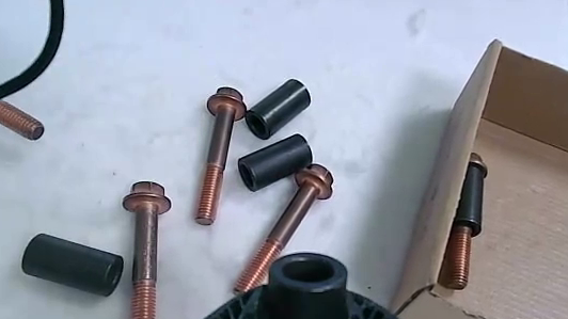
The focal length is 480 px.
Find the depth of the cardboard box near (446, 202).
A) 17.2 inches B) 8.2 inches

B

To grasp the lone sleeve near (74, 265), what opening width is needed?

0.7 inches

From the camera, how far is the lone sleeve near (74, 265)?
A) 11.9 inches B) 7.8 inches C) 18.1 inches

B

